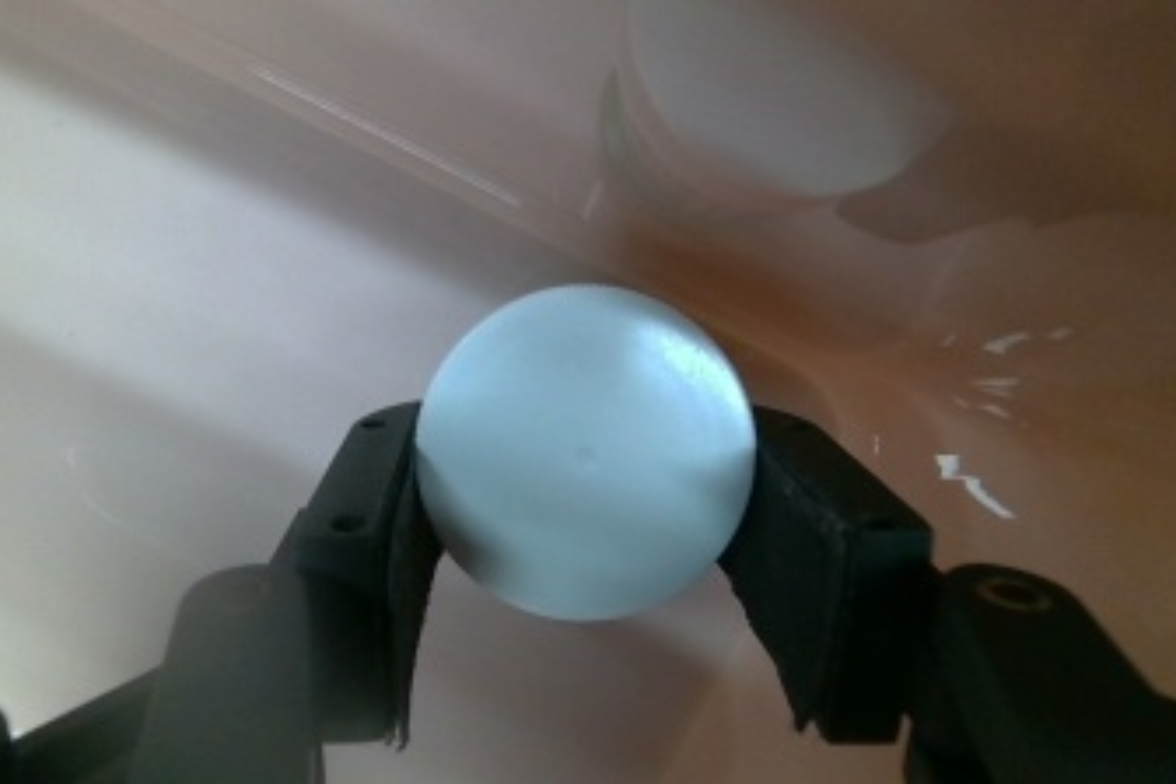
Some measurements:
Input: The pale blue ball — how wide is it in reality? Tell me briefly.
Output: My estimate is 3.8 centimetres.
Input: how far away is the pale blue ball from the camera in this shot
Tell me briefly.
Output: Roughly 8.5 centimetres from the viewpoint.
